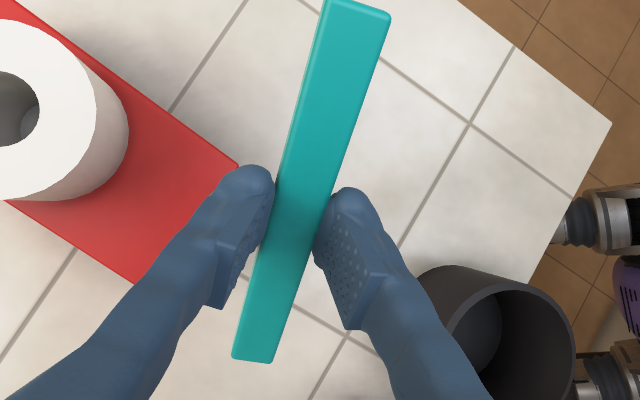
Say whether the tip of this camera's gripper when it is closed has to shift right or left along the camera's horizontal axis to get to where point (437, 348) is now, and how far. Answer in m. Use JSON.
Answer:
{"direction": "right", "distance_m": 0.034}

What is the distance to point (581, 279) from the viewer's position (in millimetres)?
1247

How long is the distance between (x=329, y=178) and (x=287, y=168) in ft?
0.044

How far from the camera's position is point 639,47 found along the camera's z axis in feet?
4.264

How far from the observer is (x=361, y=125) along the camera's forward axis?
341 millimetres

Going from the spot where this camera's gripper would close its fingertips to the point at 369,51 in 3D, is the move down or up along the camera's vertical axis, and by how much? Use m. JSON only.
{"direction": "up", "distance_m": 0.044}

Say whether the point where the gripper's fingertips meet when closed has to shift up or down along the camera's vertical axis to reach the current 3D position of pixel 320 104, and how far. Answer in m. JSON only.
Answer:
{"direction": "up", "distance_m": 0.031}

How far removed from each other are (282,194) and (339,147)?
24 millimetres

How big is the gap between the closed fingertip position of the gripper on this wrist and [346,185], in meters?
0.205

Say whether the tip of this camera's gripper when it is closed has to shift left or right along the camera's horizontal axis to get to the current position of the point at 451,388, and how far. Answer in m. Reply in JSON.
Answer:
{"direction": "right", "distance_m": 0.035}

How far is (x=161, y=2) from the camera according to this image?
310mm

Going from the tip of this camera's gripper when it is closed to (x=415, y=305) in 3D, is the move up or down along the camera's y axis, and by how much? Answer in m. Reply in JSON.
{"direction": "down", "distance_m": 0.021}

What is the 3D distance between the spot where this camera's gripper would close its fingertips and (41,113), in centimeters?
12.1

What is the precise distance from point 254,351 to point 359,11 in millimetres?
130

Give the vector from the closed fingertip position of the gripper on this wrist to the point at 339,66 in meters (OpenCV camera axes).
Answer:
(0.014, -0.040, -0.030)

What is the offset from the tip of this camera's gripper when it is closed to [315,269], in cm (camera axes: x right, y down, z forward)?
(0.5, 5.4, 19.6)

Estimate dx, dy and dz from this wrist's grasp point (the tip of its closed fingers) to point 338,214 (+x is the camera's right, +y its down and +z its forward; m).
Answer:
(0.015, 0.000, -0.013)

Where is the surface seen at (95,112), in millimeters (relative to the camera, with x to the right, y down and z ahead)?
(-98, -38, 172)

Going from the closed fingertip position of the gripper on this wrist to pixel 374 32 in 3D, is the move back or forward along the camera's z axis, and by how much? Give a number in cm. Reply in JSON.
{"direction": "back", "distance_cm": 3.4}

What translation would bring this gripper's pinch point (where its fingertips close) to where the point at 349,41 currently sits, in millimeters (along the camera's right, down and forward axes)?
(16, -46, -33)
